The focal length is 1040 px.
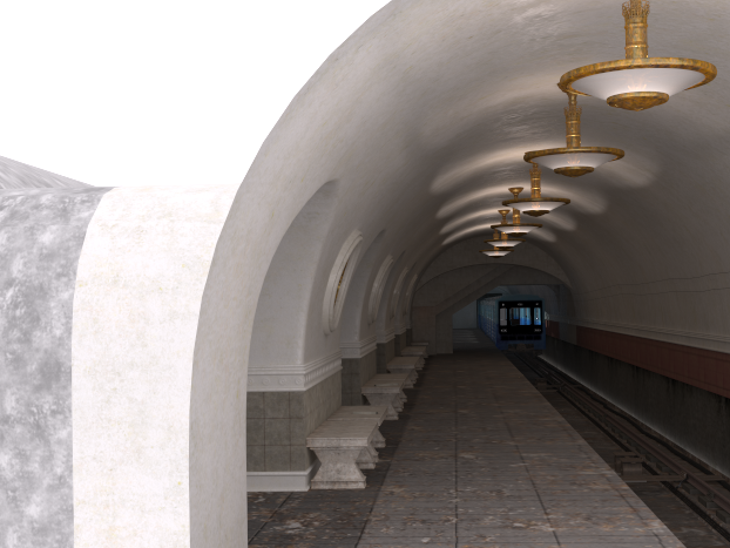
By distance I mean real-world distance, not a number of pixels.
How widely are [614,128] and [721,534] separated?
5.20m

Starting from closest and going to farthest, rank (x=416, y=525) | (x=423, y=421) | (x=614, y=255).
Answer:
1. (x=416, y=525)
2. (x=423, y=421)
3. (x=614, y=255)

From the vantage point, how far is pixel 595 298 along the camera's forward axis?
29456mm

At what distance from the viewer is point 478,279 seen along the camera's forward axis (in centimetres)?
3610

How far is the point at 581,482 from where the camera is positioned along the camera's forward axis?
1021cm

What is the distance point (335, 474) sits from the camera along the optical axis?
10.2 m

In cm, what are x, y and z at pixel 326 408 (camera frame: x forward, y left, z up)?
(1191, 44, -155)

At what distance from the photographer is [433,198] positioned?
16903mm

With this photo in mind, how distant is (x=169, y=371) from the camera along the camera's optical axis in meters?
7.54

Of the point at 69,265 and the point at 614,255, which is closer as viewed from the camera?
the point at 69,265

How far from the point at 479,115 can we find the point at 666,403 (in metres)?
11.4

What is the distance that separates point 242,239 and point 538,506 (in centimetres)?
415

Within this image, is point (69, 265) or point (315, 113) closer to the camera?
point (315, 113)

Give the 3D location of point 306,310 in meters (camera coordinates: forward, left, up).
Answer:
(10.16, 0.56, -0.36)

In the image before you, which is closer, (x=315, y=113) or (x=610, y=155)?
(x=315, y=113)

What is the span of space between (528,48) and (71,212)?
3.99 m

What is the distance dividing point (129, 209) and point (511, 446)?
6.53m

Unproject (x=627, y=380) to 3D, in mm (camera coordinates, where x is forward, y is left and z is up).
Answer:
(25343, -6444, -2622)

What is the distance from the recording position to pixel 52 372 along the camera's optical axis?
25.0 ft

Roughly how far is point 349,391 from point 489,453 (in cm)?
418

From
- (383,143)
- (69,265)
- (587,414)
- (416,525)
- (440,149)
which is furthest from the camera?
(587,414)

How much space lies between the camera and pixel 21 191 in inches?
340

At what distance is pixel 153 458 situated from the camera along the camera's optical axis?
752cm
